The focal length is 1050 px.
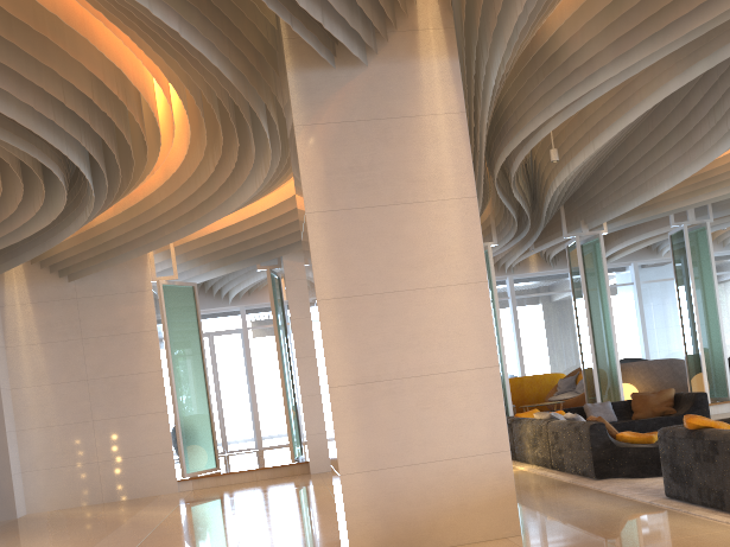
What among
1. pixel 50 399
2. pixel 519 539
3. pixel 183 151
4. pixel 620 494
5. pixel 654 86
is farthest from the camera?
pixel 50 399

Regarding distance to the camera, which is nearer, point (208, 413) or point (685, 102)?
point (685, 102)

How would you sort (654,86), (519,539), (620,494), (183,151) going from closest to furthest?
1. (519,539)
2. (620,494)
3. (654,86)
4. (183,151)

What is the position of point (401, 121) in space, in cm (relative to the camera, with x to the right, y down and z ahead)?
(27, -109, 777)

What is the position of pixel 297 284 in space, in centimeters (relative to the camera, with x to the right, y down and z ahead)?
(-107, 18, 1720)

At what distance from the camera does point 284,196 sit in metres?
14.7

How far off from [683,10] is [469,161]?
188 centimetres

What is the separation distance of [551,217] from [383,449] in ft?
34.9

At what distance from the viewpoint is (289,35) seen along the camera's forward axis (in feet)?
25.5

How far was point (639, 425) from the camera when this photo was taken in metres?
13.8

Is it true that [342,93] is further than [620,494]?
No

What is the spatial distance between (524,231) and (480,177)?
4776 mm

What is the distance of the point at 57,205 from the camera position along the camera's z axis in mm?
11829

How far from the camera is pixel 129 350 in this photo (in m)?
17.1

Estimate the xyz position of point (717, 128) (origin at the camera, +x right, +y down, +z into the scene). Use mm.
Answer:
(4110, -1703, 12124)

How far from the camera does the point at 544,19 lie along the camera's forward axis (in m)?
8.44

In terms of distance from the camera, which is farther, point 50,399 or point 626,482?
point 50,399

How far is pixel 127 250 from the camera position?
50.4ft

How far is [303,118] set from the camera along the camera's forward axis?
7.71m

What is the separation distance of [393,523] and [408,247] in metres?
1.99

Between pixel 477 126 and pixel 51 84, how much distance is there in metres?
4.14

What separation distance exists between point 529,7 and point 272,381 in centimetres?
1820

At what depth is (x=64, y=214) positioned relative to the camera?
12952 mm
